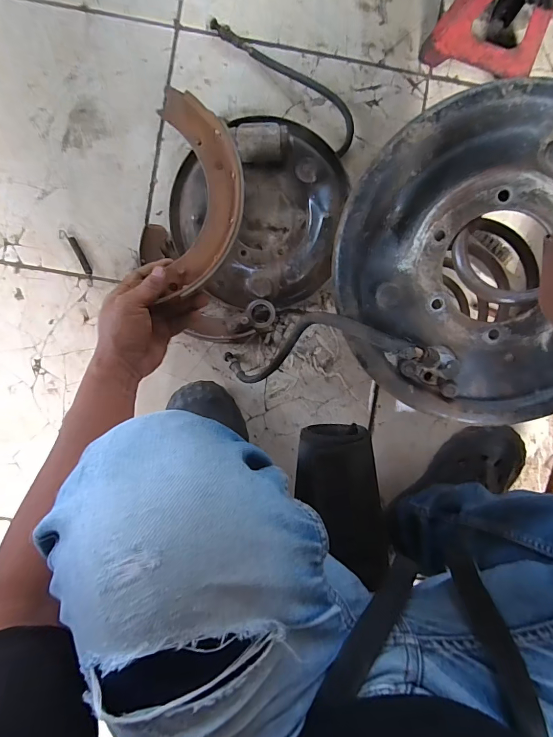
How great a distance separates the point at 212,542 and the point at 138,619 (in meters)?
0.042

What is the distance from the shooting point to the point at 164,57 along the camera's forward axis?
57.7 centimetres

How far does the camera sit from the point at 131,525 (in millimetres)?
162

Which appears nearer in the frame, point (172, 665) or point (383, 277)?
point (172, 665)

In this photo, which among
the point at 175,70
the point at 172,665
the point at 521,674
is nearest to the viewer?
the point at 172,665

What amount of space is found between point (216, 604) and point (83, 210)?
23.70 inches

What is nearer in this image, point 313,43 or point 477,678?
point 477,678

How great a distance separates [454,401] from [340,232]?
7.11 inches

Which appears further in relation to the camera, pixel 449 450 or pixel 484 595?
pixel 449 450

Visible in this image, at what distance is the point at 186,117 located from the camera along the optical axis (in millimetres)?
389

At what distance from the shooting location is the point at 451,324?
33.0 cm

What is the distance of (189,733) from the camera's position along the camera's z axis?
0.191 m

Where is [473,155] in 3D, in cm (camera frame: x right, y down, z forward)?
(16.1, -17.4, 30.8)

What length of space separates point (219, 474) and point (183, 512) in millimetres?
24

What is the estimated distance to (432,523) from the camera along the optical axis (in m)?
0.492

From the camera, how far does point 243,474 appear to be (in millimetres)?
196

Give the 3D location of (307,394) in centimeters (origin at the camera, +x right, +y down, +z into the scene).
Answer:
(5.0, 4.2, 61.0)

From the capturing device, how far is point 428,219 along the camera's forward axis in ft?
1.041

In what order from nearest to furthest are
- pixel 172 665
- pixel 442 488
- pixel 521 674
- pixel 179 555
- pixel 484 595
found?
pixel 179 555
pixel 172 665
pixel 521 674
pixel 484 595
pixel 442 488

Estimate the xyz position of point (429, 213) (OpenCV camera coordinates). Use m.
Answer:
(0.129, -0.130, 0.316)

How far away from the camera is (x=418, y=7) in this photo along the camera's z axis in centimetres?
57.8

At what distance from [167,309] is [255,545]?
29.0 cm

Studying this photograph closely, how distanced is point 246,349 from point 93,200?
1.075 feet
